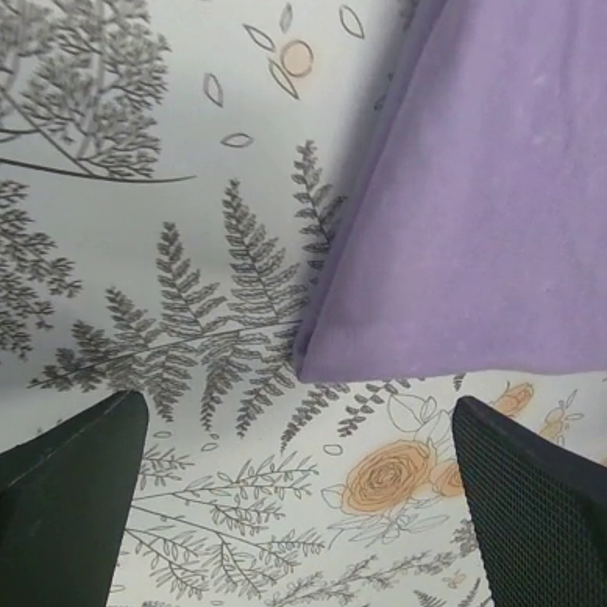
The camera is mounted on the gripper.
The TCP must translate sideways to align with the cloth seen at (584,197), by 3.3 in right.
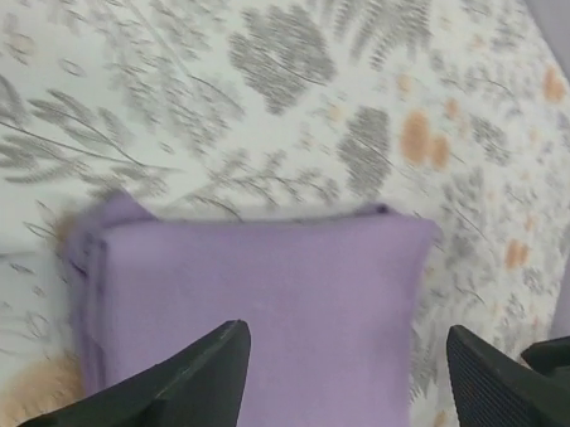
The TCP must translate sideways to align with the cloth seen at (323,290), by 0.6 in left.
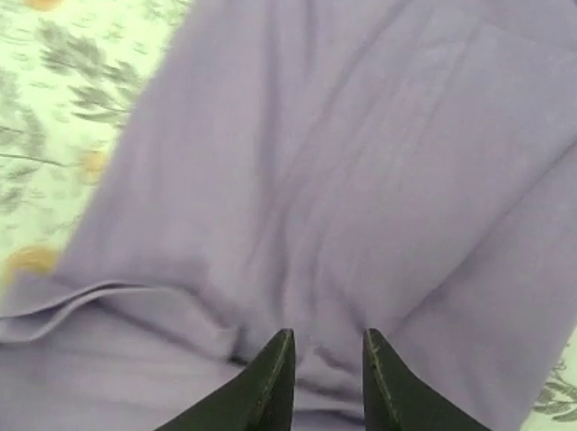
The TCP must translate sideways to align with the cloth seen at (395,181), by 1.1 in right.
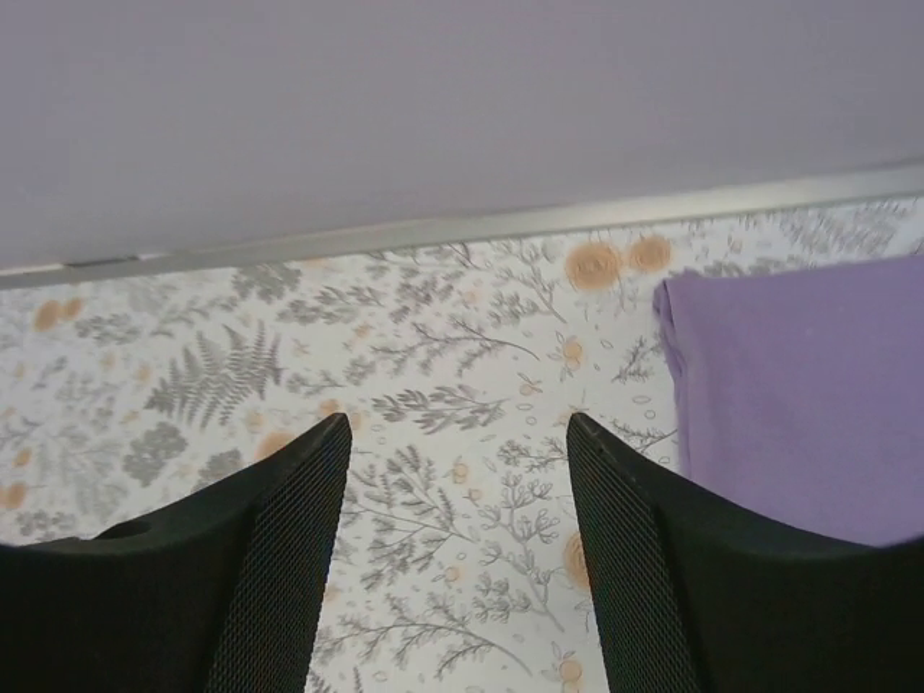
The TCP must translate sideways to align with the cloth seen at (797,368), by 7.9 in right.
